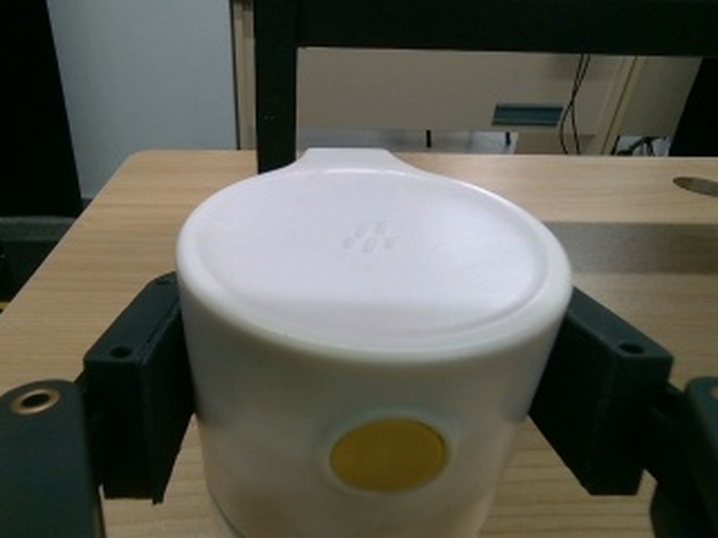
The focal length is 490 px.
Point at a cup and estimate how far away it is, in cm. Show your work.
Pixel: (375, 283)
Opposite edges: (187, 344), (550, 344)
Size in the image = 550 − 187 = 363 px
True size ≈ 5.2 cm
Depth = focal length × true size / size in the image = 490 × 5.2 / 363 = 7.0 cm
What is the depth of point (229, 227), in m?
0.079
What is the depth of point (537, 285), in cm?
6.9
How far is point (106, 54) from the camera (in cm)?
139.9
